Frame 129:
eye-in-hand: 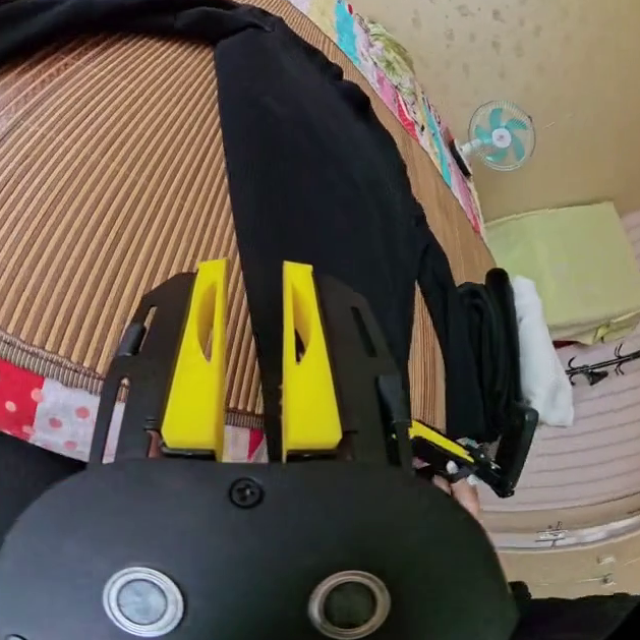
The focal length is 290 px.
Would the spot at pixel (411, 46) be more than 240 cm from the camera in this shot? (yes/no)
No.
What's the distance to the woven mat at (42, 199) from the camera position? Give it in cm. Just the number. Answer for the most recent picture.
11.9
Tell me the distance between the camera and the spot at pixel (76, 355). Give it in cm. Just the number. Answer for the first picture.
13.5
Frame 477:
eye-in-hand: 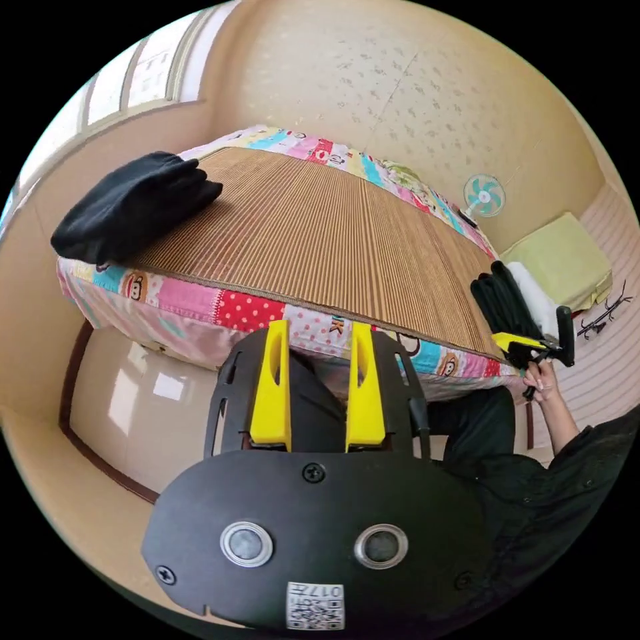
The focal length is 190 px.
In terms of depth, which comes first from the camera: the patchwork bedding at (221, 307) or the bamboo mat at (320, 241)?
patchwork bedding
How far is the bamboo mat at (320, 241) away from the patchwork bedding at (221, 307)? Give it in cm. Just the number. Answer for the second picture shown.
28.4
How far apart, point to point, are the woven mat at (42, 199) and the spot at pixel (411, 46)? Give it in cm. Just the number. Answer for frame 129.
180.1
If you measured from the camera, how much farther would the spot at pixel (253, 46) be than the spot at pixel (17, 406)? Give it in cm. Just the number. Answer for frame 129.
15.4
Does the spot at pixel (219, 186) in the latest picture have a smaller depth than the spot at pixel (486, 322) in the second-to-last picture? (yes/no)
Yes.
